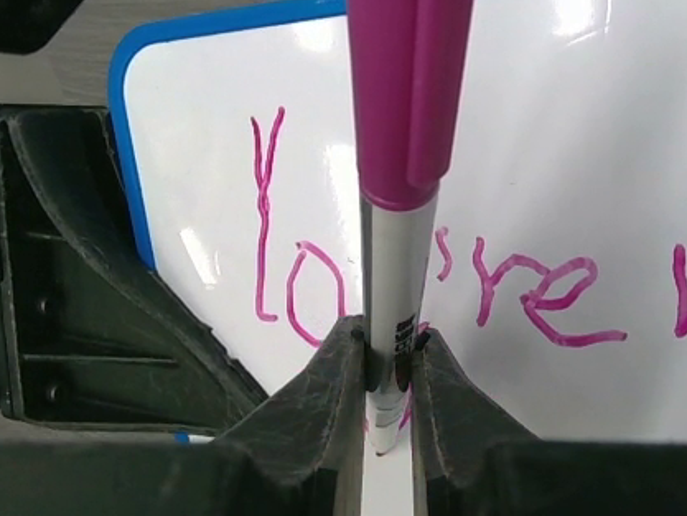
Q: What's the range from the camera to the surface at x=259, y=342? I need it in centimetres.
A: 20.1
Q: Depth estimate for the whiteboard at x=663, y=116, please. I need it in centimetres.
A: 13.1
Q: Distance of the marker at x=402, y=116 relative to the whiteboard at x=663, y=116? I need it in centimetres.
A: 9.6
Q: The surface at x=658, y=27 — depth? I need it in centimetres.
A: 12.7
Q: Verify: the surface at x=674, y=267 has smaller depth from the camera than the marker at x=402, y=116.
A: Nope.
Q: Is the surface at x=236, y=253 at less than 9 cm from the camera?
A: Nope.
